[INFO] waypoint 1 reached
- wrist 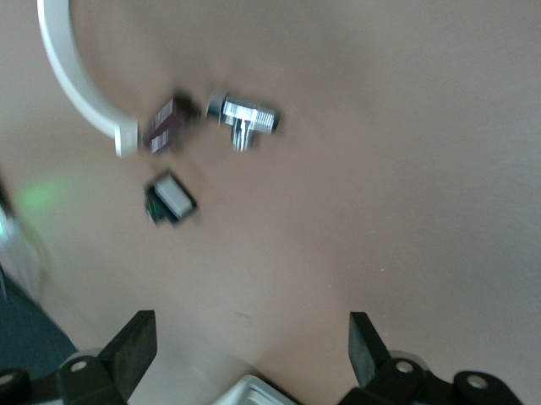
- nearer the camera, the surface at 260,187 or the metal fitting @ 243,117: The metal fitting @ 243,117
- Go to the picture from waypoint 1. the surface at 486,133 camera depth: 22 centimeters
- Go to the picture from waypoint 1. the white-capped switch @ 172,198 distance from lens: 33 centimeters
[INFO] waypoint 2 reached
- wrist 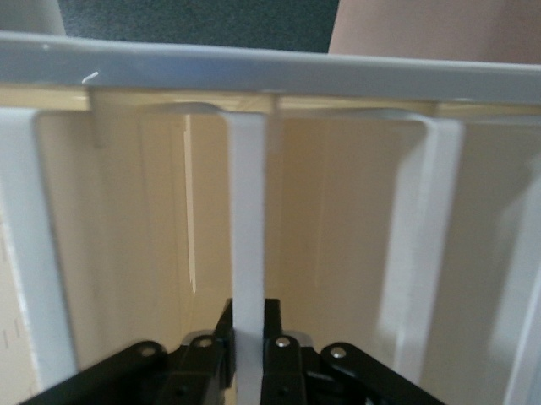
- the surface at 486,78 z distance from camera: 11 centimeters
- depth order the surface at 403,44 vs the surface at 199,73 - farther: The surface at 403,44
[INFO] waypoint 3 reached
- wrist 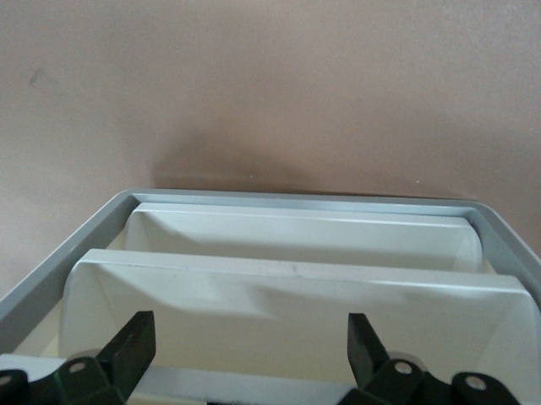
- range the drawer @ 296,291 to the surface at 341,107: 12 centimeters
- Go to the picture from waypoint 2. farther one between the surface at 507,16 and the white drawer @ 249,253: The surface at 507,16
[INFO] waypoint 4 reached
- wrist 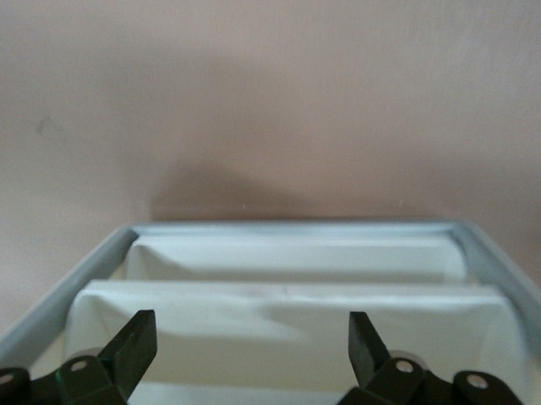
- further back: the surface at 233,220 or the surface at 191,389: The surface at 233,220
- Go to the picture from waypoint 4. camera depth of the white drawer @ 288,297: 19 centimeters
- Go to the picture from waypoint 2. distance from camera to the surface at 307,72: 10 centimeters
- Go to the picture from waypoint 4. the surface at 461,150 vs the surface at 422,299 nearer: The surface at 422,299
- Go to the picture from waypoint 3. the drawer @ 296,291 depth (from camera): 18 centimeters
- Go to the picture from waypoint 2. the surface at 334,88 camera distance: 10 centimeters
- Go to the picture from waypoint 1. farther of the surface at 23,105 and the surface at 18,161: The surface at 18,161
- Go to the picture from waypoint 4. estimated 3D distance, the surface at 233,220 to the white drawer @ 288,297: 11 centimeters
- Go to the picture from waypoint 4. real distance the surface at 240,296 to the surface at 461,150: 18 centimeters
